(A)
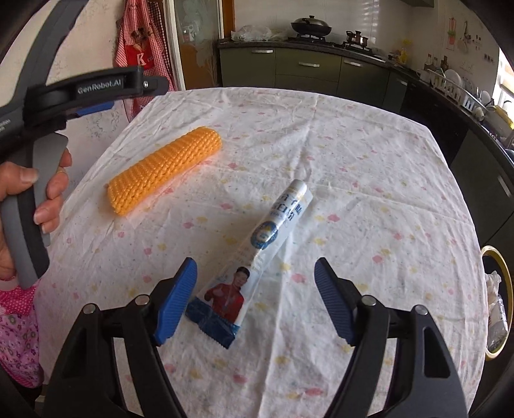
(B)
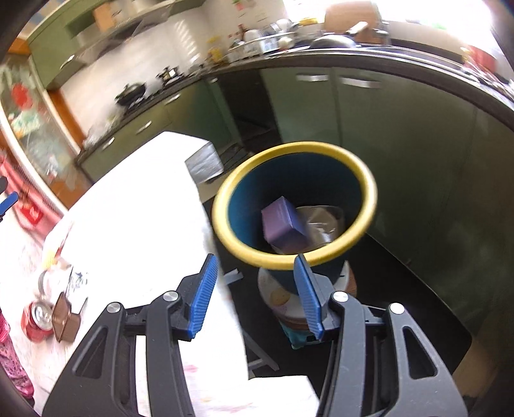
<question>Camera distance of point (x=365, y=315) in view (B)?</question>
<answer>7 cm.</answer>
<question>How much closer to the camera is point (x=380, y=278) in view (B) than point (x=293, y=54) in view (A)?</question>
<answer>36 cm.</answer>
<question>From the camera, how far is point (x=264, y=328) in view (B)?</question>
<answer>71 cm.</answer>
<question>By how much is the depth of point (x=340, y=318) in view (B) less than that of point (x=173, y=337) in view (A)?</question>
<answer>4 cm.</answer>
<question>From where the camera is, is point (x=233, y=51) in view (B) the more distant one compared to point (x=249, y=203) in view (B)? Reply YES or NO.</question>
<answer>YES.</answer>
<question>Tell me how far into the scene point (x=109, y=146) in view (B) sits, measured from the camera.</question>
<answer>122 cm.</answer>
